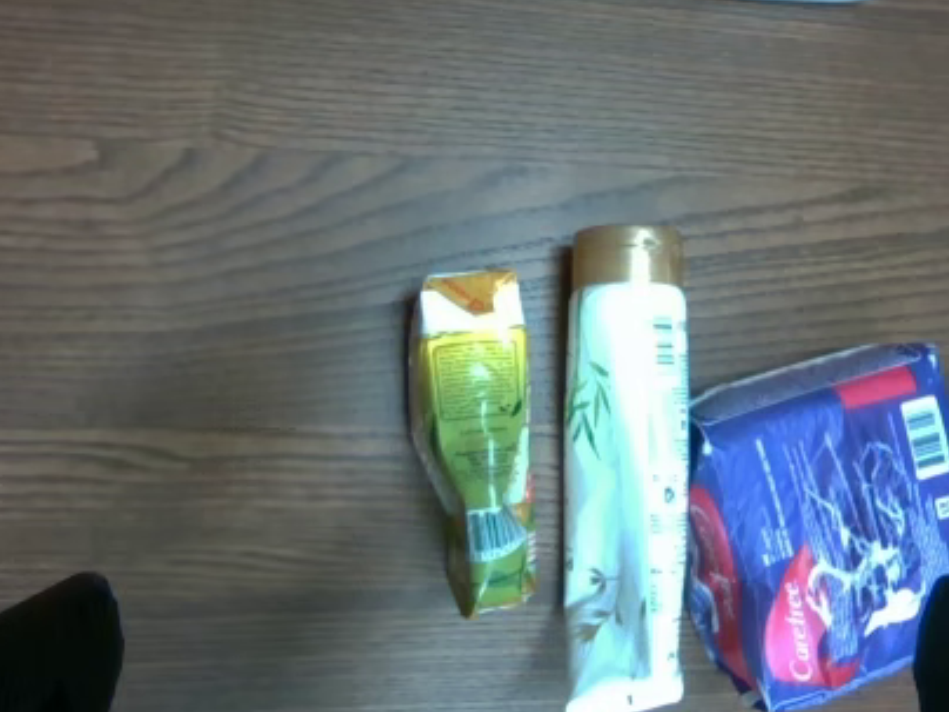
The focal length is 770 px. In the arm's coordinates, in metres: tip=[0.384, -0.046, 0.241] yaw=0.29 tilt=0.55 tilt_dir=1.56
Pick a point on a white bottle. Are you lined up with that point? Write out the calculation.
White bottle: at (626, 360)
Spot straight below the gripper: (400, 464)
Offset right in the image ≈ 0.087 m
Offset up in the image ≈ 0.045 m
Image right, in the arm's axes = (cos(yaw), sin(yaw)) = (cos(0.29), sin(0.29)) = (0.958, 0.286)
Image up, in the arm's axes = (-sin(yaw), cos(yaw)) = (-0.286, 0.958)
Move = offset right × image right + offset up × image up = 0.087 × (0.958, 0.286) + 0.045 × (-0.286, 0.958) = (0.070, 0.068) m
Goal = tip + move = (0.384, -0.046) + (0.070, 0.068) = (0.454, 0.022) m
Length of the move = √(0.070² + 0.068²) = 0.098 m
Lined up (within 0.02 m)? 0.098 ≥ 0.02, so no
